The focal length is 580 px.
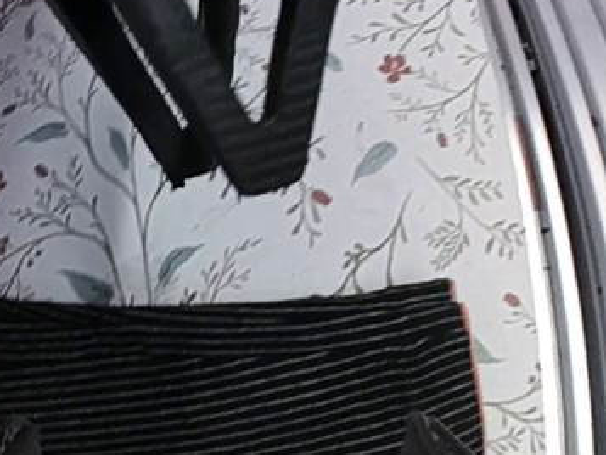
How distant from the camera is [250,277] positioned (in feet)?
0.87

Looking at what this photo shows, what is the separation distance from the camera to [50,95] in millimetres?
300

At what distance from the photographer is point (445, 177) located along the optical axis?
28.3 centimetres

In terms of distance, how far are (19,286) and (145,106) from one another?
155 millimetres

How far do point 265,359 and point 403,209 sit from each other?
9.7 cm

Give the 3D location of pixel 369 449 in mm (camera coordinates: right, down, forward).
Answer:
(29, 93, 232)

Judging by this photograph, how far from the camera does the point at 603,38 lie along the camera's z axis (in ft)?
1.03

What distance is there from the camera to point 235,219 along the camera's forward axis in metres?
0.28

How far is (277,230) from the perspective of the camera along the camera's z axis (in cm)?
27.3

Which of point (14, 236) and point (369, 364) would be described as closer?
point (369, 364)

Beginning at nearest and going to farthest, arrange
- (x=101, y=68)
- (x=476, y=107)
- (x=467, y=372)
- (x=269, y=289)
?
(x=101, y=68), (x=467, y=372), (x=269, y=289), (x=476, y=107)

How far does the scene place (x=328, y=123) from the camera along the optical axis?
29.3cm

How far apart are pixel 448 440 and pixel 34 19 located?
34.2 centimetres

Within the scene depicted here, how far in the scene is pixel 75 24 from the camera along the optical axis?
0.479ft

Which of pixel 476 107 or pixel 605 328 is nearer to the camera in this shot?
pixel 605 328

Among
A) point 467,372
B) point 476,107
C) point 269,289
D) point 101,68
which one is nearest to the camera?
point 101,68

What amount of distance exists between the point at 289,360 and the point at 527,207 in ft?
0.46

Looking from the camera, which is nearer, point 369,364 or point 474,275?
point 369,364

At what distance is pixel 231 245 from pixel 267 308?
0.04 m

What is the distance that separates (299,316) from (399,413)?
6.0cm

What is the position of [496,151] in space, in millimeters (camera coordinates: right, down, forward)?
(101, -37, 288)

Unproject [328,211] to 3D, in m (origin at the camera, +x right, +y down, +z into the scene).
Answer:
(0.012, -0.008, 0.277)

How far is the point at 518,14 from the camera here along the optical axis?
1.076ft
